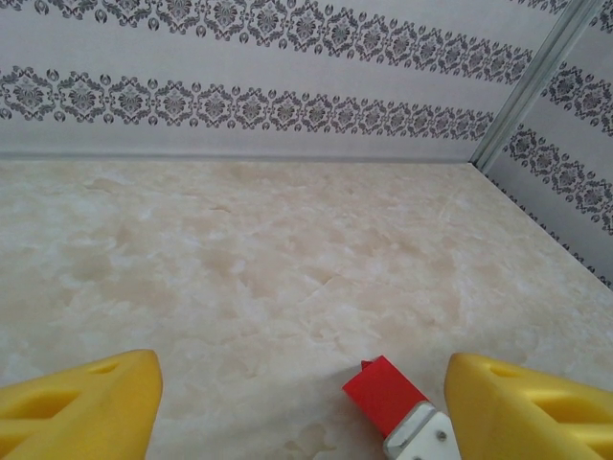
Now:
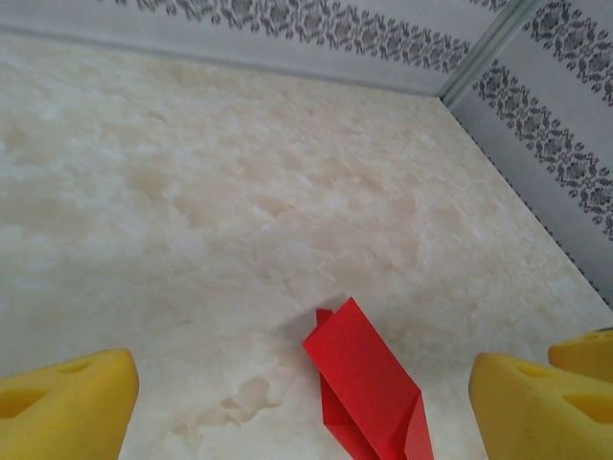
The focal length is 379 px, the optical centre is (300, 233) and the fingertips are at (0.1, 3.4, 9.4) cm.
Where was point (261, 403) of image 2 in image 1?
[318, 447]
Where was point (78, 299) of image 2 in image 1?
[169, 358]
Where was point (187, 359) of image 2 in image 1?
[255, 407]
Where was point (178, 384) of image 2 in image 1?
[249, 428]
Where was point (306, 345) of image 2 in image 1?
[346, 389]
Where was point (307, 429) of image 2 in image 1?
out of view
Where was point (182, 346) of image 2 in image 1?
[251, 396]
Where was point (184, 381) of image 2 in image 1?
[253, 426]
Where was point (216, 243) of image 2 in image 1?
[275, 309]
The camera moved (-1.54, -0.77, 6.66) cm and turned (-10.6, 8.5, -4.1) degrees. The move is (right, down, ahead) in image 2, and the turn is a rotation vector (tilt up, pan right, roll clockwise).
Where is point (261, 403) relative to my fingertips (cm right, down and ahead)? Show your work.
Match in image 1: (318, 447)
Lens distortion: small
Corrected for the turn = (318, 447) rotated by (10.6, -8.5, 4.1) degrees = (250, 362)
Shift in y = 362 − 403 = -41 px
Pixels from centre = 362 − 233 = 129 px
Depth = (focal length × move down − pixels from centre × move ahead) ÷ shift = (379 × (-0.77) − 129 × 6.66) ÷ (-41) = (-291.83 − 859.14) ÷ (-41) = -1150.97 ÷ (-41) = 28.1 cm
Right of the camera = (x − centre x) × depth ÷ focal length = (261 − 300) × 28.1 ÷ 379 = -2.9 cm
Down from the camera = (y − centre y) × depth ÷ focal length = (403 − 233) × 28.1 ÷ 379 = 12.6 cm
Offset = (right, down, depth) − fingertips = (-2.9, 12.6, 28.1) − (0.1, 3.4, 9.4) = (-3.0, 9.2, 18.7) cm
Between the fingers? no
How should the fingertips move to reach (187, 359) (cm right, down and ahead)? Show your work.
Match in image 1: (255, 407)
Lens distortion: small
Corrected for the turn = (255, 407) rotated by (10.6, -8.5, 4.1) degrees = (192, 326)
Shift in y = 326 − 359 = -33 px
Pixels from centre = 326 − 233 = 93 px
Depth = (focal length × move down − pixels from centre × move ahead) ÷ shift = (379 × (-0.77) − 93 × 6.66) ÷ (-33) = (-291.83 − 619.38) ÷ (-33) = -911.21 ÷ (-33) = 27.6 cm
Right of the camera = (x − centre x) × depth ÷ focal length = (187 − 300) × 27.6 ÷ 379 = -8.2 cm
Down from the camera = (y − centre y) × depth ÷ focal length = (359 − 233) × 27.6 ÷ 379 = 9.2 cm
Offset = (right, down, depth) − fingertips = (-8.2, 9.2, 27.6) − (0.1, 3.4, 9.4) = (-8.3, 5.8, 18.2) cm
Between the fingers? no
